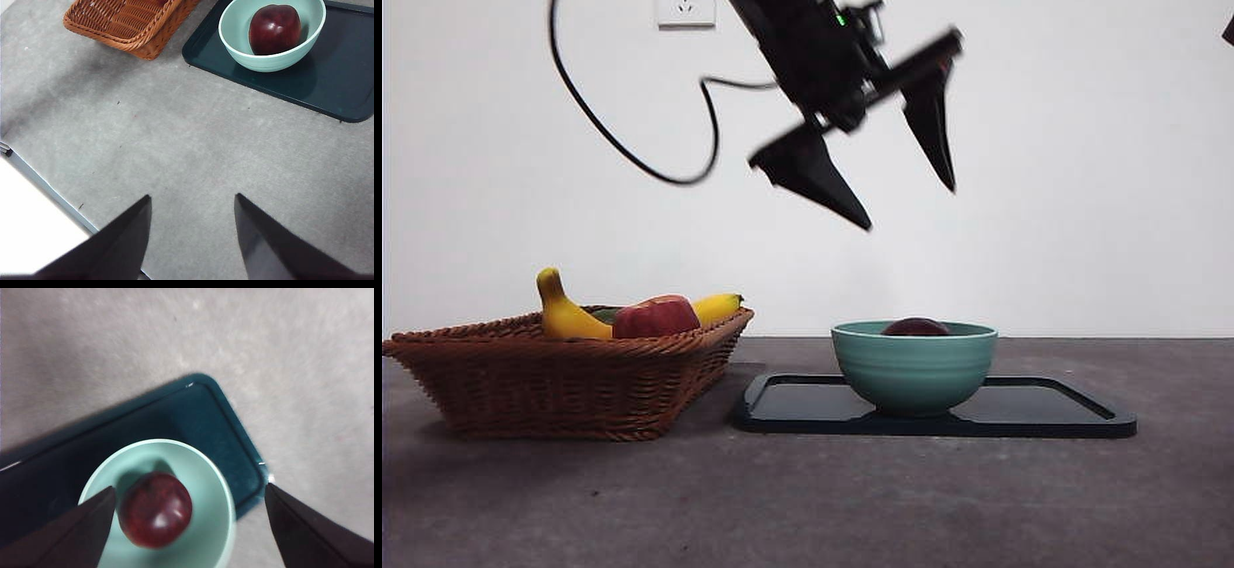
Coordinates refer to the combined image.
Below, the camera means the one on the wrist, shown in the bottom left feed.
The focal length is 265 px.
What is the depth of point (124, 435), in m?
0.27
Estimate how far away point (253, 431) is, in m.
0.32
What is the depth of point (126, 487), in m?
0.25
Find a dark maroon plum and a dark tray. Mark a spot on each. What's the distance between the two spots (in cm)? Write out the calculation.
Dark maroon plum: pixel (155, 509), depth ≈ 21.3 cm
Dark tray: pixel (204, 416), depth ≈ 30.3 cm
Gap across the image ≈ 9.0 cm
Depth gap = 30.3 - 21.3 = 9.0 cm
Distance = sqrt(gap across the image^2 + depth gap^2) = sqrt(9.0^2 + 9.0^2) = 12.7 cm
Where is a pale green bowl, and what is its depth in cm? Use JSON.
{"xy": [217, 480], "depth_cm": 23.0}
